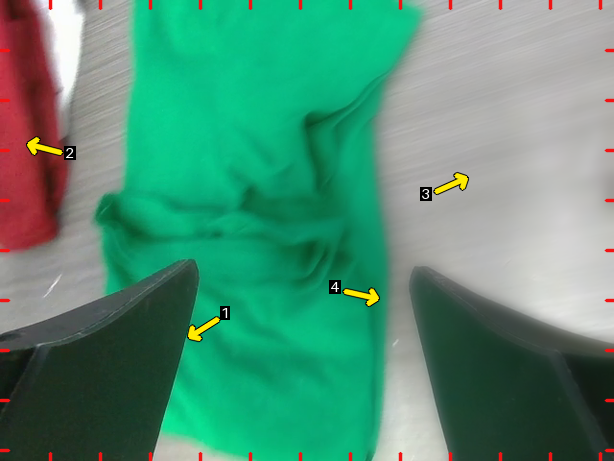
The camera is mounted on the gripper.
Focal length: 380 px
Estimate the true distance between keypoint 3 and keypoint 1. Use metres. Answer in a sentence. The estimated distance from keypoint 1 to keypoint 3 is 0.23 m.
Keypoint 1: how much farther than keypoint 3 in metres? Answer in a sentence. Keypoint 1 is farther from the camera than keypoint 3 by 0.04 m.
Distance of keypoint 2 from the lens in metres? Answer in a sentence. In camera coordinates, keypoint 2 has a depth of 0.31 m.
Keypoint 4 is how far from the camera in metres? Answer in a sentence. The distance between the camera and keypoint 4 comes out to 0.25 m.
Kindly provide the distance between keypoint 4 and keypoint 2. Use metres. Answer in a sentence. The Euclidean distance from keypoint 4 to keypoint 2 measures 0.31 m.
